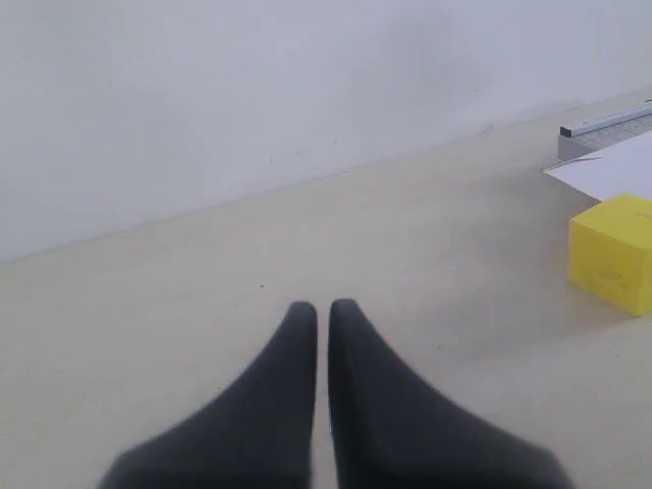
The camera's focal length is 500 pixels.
Estimate the camera's range to the cube. Answer in a sentence. Measured from the camera, the cube is 36.6 cm away.
In this image, is the spot at pixel (252, 313) over 80 cm away from the camera? Yes or no? no
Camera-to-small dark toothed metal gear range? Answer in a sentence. I don't see a small dark toothed metal gear.
how far away is the spot at pixel (617, 360) from the camera in this shot
Answer in a sentence. The estimated depth of the spot at pixel (617, 360) from the camera is 33.6 cm.
